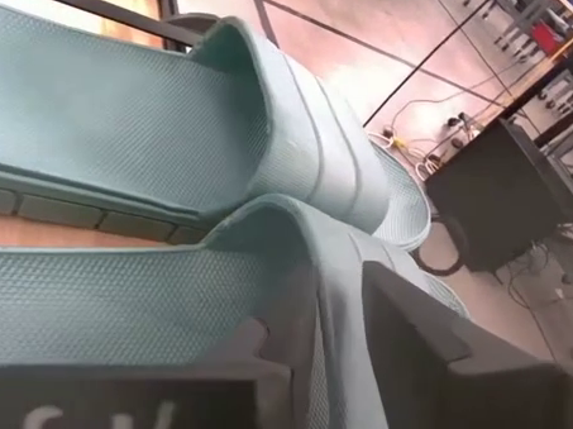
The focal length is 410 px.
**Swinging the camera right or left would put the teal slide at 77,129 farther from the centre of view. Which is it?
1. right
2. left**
1

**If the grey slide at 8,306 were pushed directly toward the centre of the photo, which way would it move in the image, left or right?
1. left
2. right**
2

